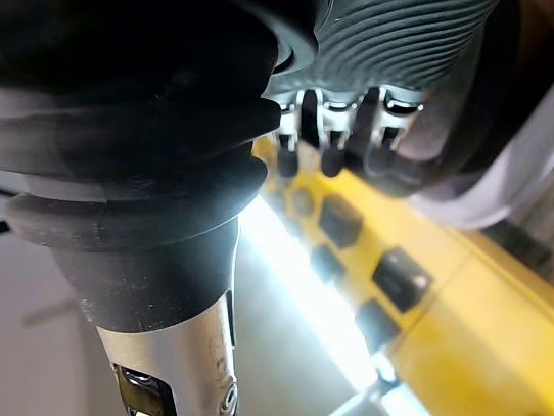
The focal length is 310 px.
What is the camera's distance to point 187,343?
0.09m

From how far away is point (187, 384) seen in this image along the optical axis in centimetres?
9.1

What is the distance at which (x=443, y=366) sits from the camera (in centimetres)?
60.6

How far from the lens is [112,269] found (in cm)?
7.0

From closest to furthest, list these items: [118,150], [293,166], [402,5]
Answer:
[118,150] < [402,5] < [293,166]

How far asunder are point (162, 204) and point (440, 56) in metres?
0.10

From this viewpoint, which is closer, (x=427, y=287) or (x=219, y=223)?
(x=219, y=223)

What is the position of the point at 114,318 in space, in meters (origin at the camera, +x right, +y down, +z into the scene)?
(-0.040, 0.028, 0.078)

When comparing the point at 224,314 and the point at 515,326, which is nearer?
the point at 224,314

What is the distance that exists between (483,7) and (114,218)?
0.10 m

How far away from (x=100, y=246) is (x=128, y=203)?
11mm

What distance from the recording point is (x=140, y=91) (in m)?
0.05

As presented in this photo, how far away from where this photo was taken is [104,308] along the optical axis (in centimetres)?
7.6

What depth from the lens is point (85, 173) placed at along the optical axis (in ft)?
0.18

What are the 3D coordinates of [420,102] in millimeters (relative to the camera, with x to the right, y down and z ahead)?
(63, -46, 133)

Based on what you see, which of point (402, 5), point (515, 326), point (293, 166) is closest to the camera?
point (402, 5)

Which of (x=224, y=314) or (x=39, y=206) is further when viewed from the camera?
(x=224, y=314)

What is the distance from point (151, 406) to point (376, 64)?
0.13 metres

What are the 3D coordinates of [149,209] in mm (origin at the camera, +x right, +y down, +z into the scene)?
(-25, 0, 63)

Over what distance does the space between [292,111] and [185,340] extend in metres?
0.12

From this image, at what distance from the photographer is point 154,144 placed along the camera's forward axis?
0.06 m

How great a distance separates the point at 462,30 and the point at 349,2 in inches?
1.50

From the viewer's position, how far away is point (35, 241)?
66 millimetres
